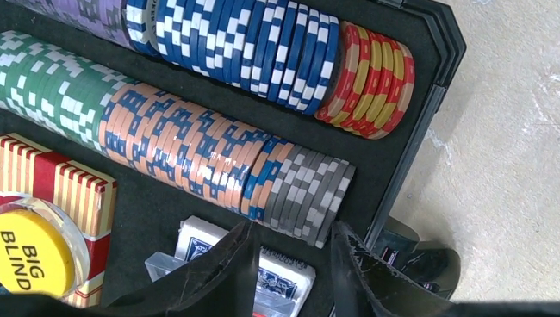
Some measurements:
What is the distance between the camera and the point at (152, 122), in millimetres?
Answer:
Roughly 156 mm.
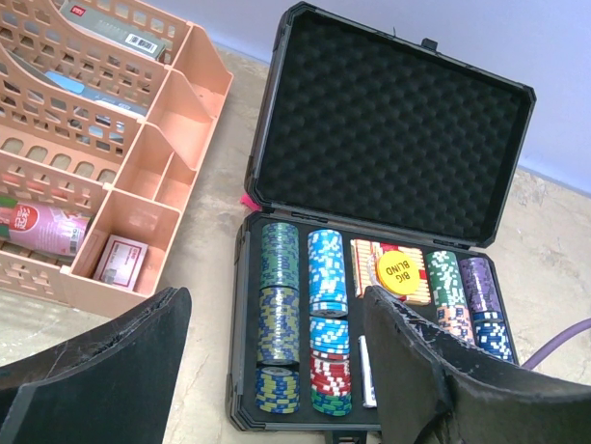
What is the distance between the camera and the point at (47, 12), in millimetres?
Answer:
Roughly 400 mm.
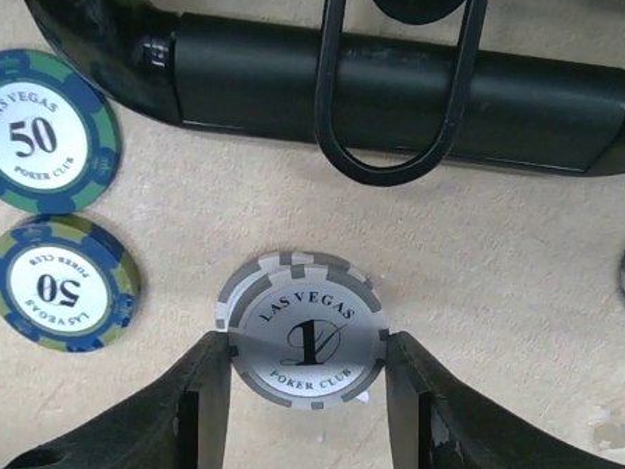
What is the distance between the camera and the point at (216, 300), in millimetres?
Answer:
Roughly 167 mm.
